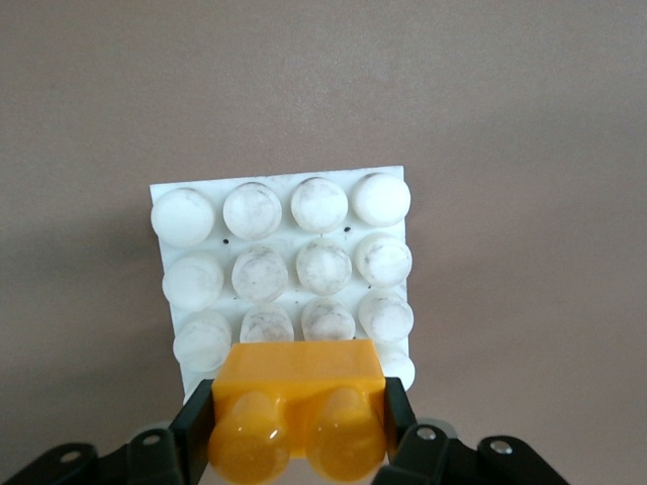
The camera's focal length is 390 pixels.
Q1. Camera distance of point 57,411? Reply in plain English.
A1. It's roughly 207 mm from the lens.

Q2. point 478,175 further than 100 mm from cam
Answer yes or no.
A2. yes

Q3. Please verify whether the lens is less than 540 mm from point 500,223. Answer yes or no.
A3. yes

